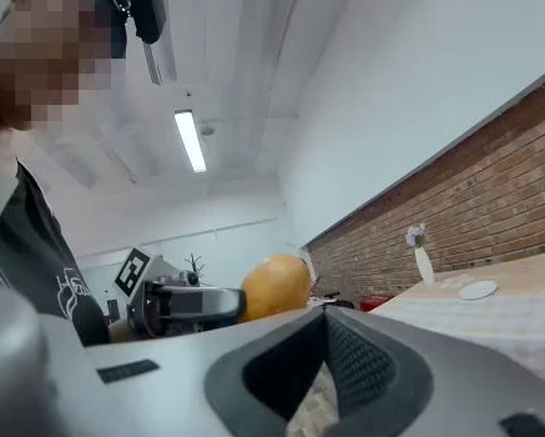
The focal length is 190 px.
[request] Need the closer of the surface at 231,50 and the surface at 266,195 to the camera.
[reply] the surface at 231,50
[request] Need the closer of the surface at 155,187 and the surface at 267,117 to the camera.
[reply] the surface at 267,117
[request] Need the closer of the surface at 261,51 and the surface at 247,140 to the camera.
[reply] the surface at 261,51
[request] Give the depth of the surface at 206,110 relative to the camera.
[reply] approx. 249 cm
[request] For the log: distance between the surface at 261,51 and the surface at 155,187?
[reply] approx. 354 cm
